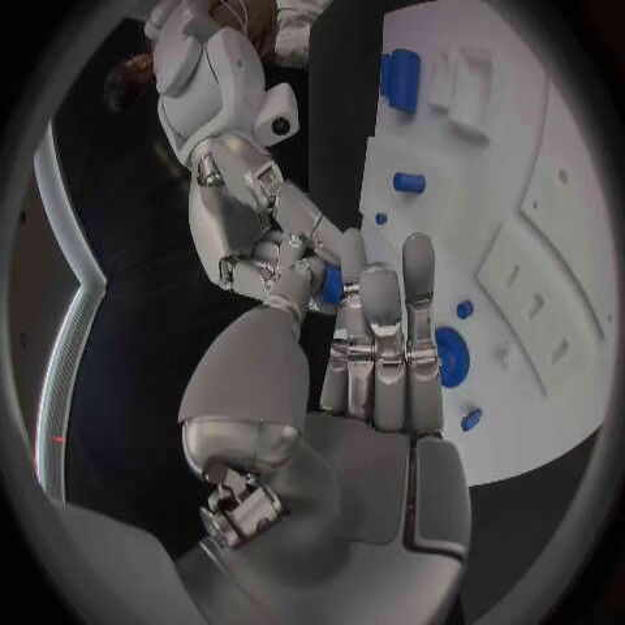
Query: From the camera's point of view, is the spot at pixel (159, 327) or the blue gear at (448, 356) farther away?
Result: The spot at pixel (159, 327) is further away.
